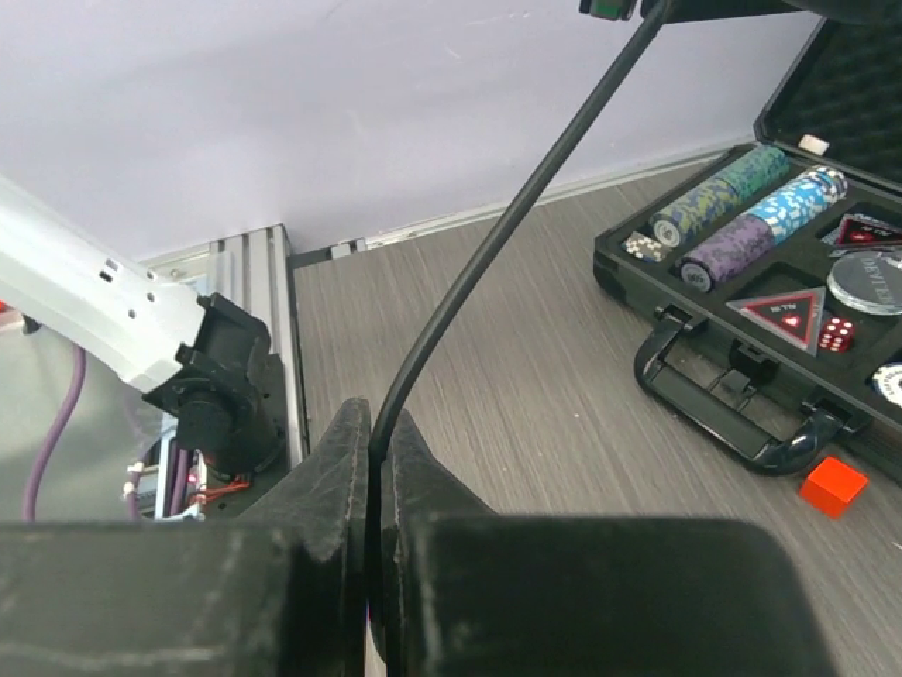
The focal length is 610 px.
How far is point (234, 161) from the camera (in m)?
0.67
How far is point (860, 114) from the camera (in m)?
0.53
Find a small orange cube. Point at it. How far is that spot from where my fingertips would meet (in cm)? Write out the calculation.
Where the fingertips would meet: at (376, 420), depth ≈ 14.9 cm
Small orange cube: at (833, 485), depth ≈ 38.6 cm
Ahead = object depth - fingertip depth = 38.6 - 14.9 = 23.7 cm
Right of the fingertips ≈ 28.8 cm
Down from the fingertips ≈ 7.1 cm
Distance = sqrt(ahead^2 + right^2 + down^2) = sqrt(23.7^2 + 28.8^2 + 7.1^2) = 38.0 cm
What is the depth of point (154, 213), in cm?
69.8
